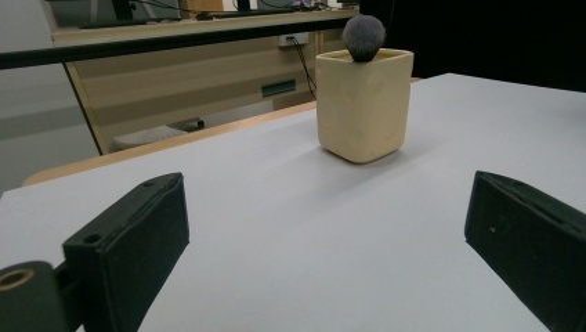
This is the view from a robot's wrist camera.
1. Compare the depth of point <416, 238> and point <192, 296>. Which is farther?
point <416, 238>
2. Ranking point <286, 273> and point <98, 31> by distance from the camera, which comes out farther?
point <98, 31>
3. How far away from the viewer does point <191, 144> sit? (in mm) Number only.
414
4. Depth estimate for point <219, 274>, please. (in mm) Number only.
207
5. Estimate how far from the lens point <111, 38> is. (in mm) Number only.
1130
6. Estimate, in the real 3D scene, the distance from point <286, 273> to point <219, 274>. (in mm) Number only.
47
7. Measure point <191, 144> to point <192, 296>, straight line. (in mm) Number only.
261
